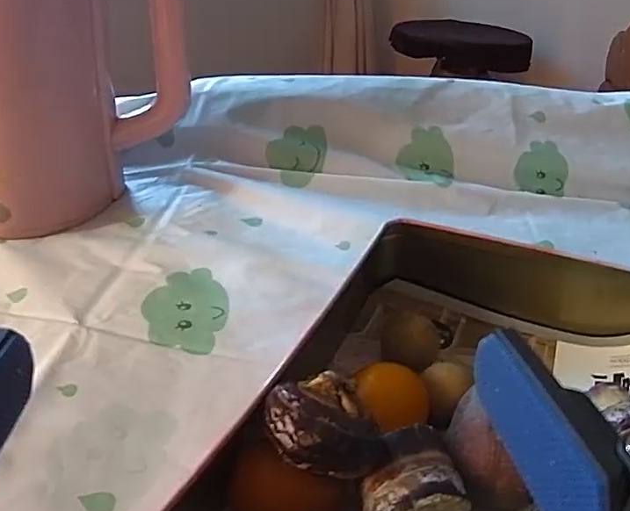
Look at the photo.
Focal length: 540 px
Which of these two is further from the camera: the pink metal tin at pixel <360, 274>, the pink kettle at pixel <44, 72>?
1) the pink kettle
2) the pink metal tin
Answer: 1) the pink kettle
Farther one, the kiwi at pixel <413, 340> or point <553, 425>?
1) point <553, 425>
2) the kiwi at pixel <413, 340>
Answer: 2) the kiwi at pixel <413, 340>
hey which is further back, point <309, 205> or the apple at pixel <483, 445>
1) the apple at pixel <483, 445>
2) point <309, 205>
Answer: 2) point <309, 205>
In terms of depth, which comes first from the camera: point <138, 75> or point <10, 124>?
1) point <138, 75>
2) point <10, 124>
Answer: 2) point <10, 124>
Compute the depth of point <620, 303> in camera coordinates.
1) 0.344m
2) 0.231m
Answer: 2) 0.231m
